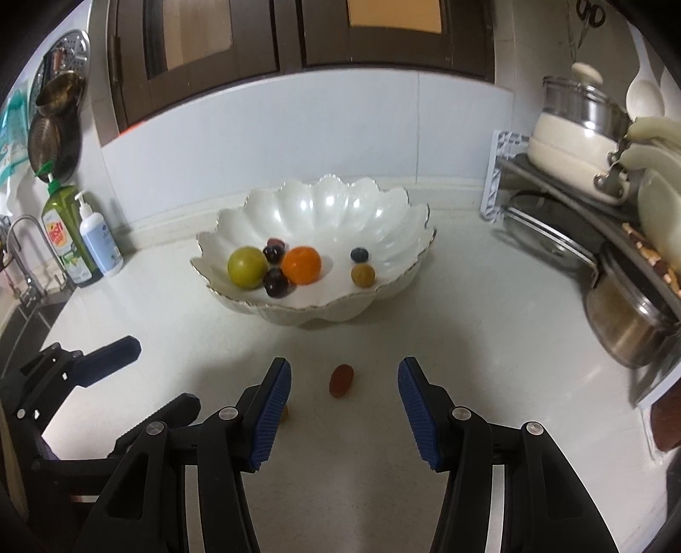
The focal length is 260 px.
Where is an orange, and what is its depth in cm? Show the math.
Pixel: (301, 263)
Endpoints: (280, 265), (321, 265)
Apparent size = 321 - 280 = 41 px
Real size ~ 4.6 cm
Depth = focal length * real size / apparent size = 260 * 4.6 / 41 = 29.2 cm
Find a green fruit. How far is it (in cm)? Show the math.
Pixel: (247, 266)
Endpoints: (238, 286), (256, 247)
Apparent size = sqrt((256 - 238)**2 + (286 - 247)**2) = 43 px
Real size ~ 4.8 cm
Depth = focal length * real size / apparent size = 260 * 4.8 / 43 = 29.0 cm
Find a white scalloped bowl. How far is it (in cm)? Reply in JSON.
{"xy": [332, 215], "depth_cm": 39.6}
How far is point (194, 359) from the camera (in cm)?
24.3
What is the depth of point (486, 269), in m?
0.318
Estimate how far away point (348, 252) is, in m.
0.342
